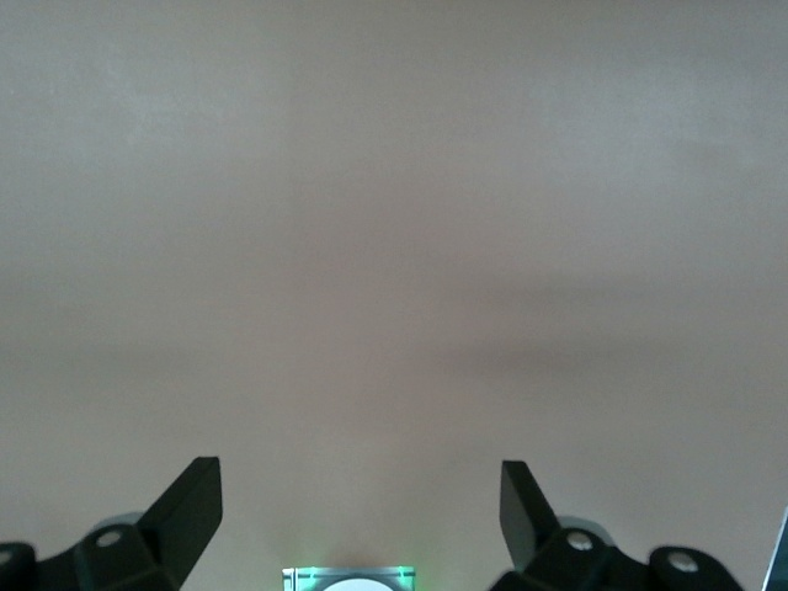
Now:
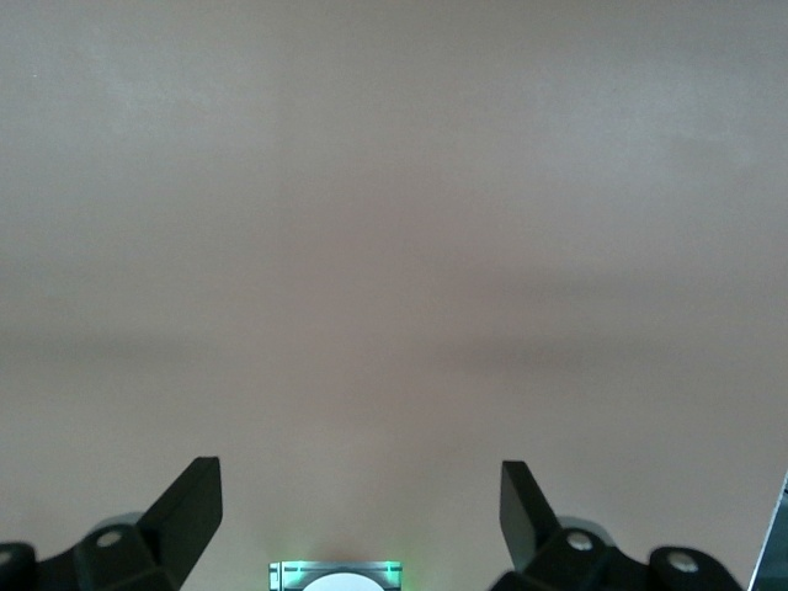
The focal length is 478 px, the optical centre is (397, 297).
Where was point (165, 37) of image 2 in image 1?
[178, 51]
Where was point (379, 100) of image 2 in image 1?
[388, 109]
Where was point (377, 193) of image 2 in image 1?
[387, 200]
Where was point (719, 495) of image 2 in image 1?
[730, 495]
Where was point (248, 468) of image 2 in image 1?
[261, 475]
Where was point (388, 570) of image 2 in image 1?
[401, 575]
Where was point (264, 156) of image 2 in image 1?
[275, 166]
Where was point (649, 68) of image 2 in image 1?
[652, 73]
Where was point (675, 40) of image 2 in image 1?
[677, 46]
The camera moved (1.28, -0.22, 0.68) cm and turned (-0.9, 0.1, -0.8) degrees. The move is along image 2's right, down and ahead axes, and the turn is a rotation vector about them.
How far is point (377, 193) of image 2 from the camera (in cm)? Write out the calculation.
In image 1: (387, 200)
Lens distortion: small
Corrected for the turn = (387, 200) rotated by (0.9, -0.1, 0.8) degrees = (388, 192)
Disparity in x = 388 − 377 = 11 px
Pixels from centre = 388 − 397 = -9 px
Depth = (focal length × move right − pixels from centre × move ahead) / disparity = (478 × 1.28 − (-9) × 0.68) / 11 = (611.84 − (-6.12)) / 11 = 617.96 / 11 = 56.2 cm
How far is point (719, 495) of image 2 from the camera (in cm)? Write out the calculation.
In image 1: (730, 495)
Lens distortion: small
Corrected for the turn = (730, 495) rotated by (0.9, -0.1, 0.8) degrees = (724, 491)
Disparity in x = 724 − 719 = 5 px, too small to triangulate
Estimated depth ≈ 71.8 cm
